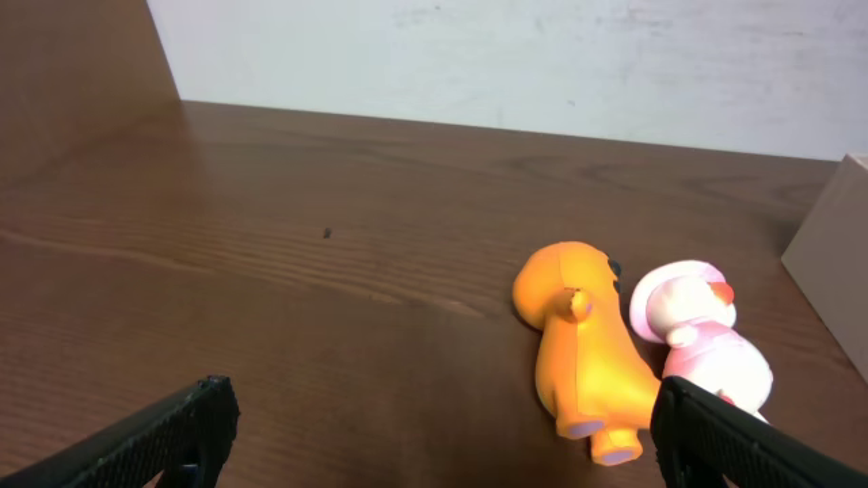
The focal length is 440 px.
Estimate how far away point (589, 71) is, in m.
0.54
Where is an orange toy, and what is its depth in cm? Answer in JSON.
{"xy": [598, 385], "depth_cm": 22.3}
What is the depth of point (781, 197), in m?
0.47
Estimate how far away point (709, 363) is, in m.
0.24
